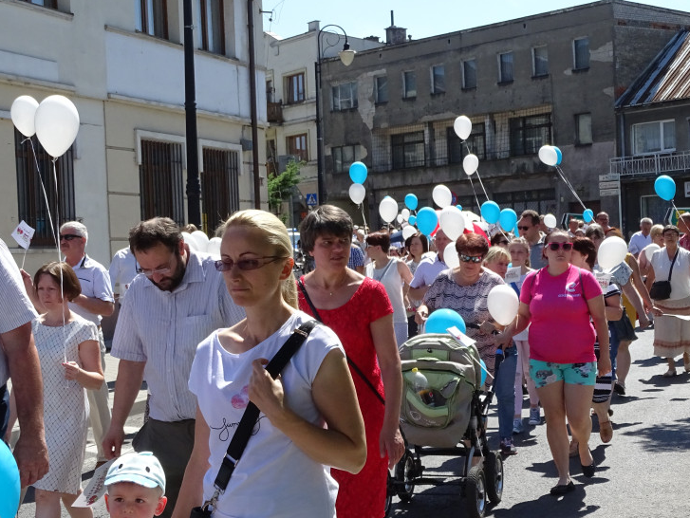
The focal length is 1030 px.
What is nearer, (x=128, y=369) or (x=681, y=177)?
(x=128, y=369)

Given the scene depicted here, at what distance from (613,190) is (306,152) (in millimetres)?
18631

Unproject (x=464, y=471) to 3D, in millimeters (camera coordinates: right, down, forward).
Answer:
(815, 1453, 7011)

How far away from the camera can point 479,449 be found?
23.8 feet

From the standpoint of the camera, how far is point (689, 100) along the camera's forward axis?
46742 mm

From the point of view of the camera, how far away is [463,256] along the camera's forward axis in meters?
8.35

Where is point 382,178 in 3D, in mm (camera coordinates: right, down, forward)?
(2085, -4408, 56863)

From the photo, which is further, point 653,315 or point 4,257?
point 653,315

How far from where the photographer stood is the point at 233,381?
9.70 ft

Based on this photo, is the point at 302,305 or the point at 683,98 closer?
the point at 302,305

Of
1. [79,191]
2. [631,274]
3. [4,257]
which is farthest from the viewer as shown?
[79,191]

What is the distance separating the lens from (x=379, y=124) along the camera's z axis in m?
56.7

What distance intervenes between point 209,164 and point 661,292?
944cm

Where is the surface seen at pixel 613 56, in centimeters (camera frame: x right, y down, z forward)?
(1239, -934, 4804)

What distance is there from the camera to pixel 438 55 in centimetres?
5397

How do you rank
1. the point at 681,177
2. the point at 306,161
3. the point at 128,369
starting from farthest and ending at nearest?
the point at 306,161 > the point at 681,177 > the point at 128,369

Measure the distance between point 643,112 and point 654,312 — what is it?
3610 centimetres

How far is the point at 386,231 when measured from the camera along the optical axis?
10678mm

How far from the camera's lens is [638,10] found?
49346mm

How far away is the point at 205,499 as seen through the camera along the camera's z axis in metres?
3.01

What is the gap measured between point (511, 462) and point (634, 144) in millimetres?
41914

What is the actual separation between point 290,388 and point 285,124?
57063 millimetres

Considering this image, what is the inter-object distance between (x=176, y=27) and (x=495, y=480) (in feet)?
45.1
